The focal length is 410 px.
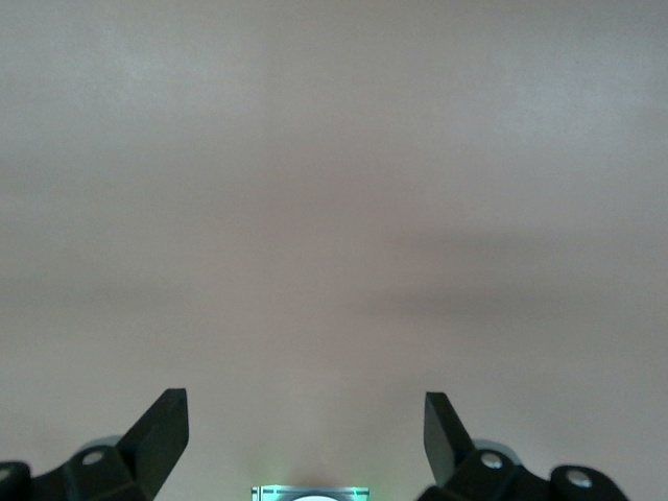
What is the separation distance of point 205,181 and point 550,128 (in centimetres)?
45.6

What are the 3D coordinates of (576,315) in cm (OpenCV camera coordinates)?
(35.5, 9.4, 59.3)

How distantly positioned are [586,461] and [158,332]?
0.714 meters

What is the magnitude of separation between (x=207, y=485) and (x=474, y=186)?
2.050 ft

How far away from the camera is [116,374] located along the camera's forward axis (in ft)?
1.950

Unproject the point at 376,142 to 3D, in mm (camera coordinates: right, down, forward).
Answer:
(51, -141, 520)

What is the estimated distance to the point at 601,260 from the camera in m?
0.571

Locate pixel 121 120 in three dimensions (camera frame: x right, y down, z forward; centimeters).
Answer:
(-27.1, -16.6, 50.4)

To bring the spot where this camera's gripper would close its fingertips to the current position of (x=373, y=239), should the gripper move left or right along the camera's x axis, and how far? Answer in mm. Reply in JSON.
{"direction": "right", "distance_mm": 61}

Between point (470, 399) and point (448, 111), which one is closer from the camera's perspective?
point (448, 111)

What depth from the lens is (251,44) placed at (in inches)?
19.11

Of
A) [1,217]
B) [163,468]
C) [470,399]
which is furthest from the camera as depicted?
[470,399]

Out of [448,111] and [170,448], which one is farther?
[448,111]

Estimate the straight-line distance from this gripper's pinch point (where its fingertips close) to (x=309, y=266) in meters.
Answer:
0.400

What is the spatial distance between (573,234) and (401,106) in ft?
0.984

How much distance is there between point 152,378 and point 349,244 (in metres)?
0.355

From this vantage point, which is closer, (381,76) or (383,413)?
(381,76)

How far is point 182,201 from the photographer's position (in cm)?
53.3

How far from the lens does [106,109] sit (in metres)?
0.500

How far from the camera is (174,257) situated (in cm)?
55.2

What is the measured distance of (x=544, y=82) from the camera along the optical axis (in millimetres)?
507

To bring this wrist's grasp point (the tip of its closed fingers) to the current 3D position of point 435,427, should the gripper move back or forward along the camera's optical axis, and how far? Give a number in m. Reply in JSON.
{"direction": "back", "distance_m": 0.034}

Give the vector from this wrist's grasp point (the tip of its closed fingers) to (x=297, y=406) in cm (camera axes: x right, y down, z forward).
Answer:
(-4.9, 17.7, 45.5)

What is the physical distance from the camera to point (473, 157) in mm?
529

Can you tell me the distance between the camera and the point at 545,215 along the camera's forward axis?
1.812 feet

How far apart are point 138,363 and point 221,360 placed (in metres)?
0.123

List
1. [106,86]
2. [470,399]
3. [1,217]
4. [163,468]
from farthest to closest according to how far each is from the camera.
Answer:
[470,399] → [1,217] → [106,86] → [163,468]
